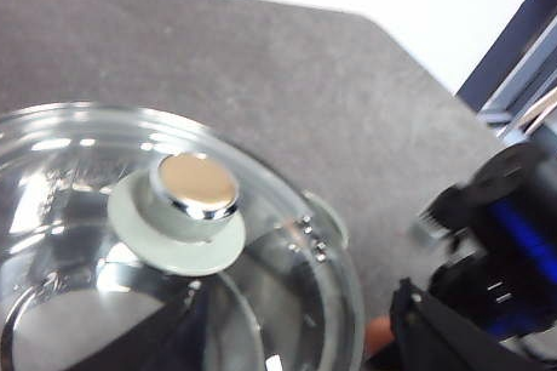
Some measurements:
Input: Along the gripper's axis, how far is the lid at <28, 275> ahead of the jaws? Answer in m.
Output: About 0.181m, forward only.
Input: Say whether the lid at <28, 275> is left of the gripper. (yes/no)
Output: yes
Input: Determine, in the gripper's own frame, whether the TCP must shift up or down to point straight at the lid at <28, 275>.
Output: Shift down.
